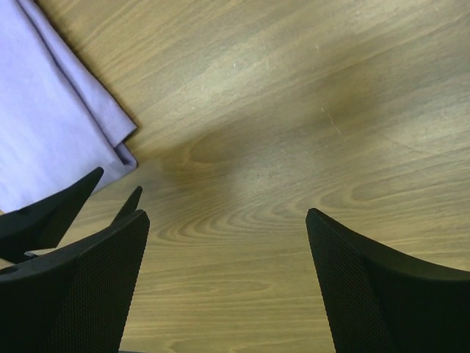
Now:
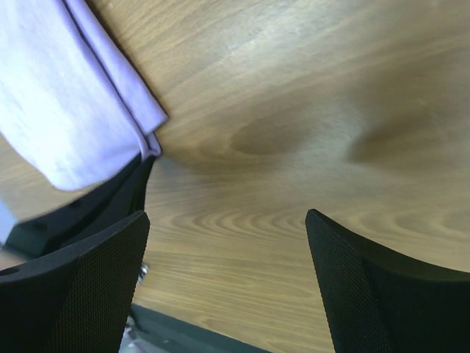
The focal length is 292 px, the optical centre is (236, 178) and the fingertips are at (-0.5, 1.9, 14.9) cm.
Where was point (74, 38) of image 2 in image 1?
[49, 66]
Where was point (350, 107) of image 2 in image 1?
[276, 117]
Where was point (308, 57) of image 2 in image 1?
[243, 84]
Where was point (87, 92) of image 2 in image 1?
[59, 113]
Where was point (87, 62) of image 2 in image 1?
[61, 87]
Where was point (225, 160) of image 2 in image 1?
[185, 171]
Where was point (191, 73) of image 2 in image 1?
[154, 101]
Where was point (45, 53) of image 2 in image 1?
[20, 83]
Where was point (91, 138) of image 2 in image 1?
[62, 158]
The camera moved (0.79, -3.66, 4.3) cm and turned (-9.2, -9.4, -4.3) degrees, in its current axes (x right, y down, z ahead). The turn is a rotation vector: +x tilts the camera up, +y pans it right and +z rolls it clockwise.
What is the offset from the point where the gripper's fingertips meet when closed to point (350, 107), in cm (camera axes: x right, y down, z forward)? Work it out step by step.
Match in image 1: (276, 117)
Lens distortion: small
Corrected for the turn = (276, 117) rotated by (9.2, 9.4, 4.3) degrees = (337, 68)
Parallax in y = 68 - 107 = -39 px
Pixels from centre = 68 - 178 = -110 px
Depth = (focal length * move down - pixels from centre * move ahead) / parallax = (292 * (-3.66) - (-110) * 4.3) / (-39) = (-1068.72 - (-473)) / (-39) = -595.72 / (-39) = 15.3 cm
Right of the camera = (x - centre x) * depth / focal length = (350 - 236) * 15.3 / 292 = 6.0 cm
Down from the camera = (y - centre y) * depth / focal length = (107 - 178) * 15.3 / 292 = -3.7 cm
From the fingertips = (right, down, depth) - fingertips = (6.0, -3.7, 15.3) - (-0.5, 1.9, 14.9) = (6.5, -5.6, 0.4) cm
Between the fingers? no
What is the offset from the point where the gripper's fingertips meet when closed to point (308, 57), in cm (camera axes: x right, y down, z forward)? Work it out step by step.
Match in image 1: (243, 84)
Lens distortion: small
Corrected for the turn = (243, 84) rotated by (9.2, 9.4, 4.3) degrees = (303, 29)
Parallax in y = 29 - 57 = -28 px
Pixels from centre = 29 - 178 = -149 px
Depth = (focal length * move down - pixels from centre * move ahead) / parallax = (292 * (-3.66) - (-149) * 4.3) / (-28) = (-1068.72 - (-640.7)) / (-28) = -428.02 / (-28) = 15.3 cm
Right of the camera = (x - centre x) * depth / focal length = (308 - 236) * 15.3 / 292 = 3.8 cm
Down from the camera = (y - centre y) * depth / focal length = (57 - 178) * 15.3 / 292 = -6.3 cm
From the fingertips = (right, down, depth) - fingertips = (3.8, -6.3, 15.3) - (-0.5, 1.9, 14.9) = (4.3, -8.2, 0.4) cm
Between the fingers? no
